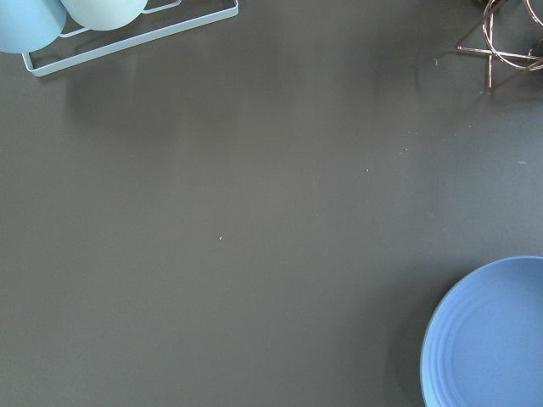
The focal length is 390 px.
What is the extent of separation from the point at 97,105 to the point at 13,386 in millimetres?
294

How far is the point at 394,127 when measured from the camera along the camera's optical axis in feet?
1.410

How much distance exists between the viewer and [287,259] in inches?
16.21

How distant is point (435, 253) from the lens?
42.2 cm

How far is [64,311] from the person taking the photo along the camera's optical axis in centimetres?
39.5

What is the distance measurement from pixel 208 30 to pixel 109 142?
16.1 centimetres

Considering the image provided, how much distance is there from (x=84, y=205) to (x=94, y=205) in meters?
0.010

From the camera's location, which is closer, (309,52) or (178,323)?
(178,323)

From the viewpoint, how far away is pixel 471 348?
0.414m

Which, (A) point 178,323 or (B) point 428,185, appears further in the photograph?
(B) point 428,185

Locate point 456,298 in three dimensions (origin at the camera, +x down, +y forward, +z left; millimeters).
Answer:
(95, 402, -188)

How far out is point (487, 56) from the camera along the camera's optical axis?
443 millimetres

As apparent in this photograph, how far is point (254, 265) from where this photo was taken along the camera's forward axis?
40.9 cm

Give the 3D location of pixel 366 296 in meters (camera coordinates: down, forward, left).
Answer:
(0.095, 0.414, -0.100)

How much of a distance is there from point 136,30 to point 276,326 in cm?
34.6

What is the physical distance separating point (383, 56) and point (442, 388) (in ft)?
1.172

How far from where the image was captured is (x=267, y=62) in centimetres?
42.7

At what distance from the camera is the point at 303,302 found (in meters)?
0.409

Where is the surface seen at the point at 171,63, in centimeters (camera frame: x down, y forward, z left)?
(-15.2, 42.1, 10.7)

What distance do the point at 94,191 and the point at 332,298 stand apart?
0.269 metres
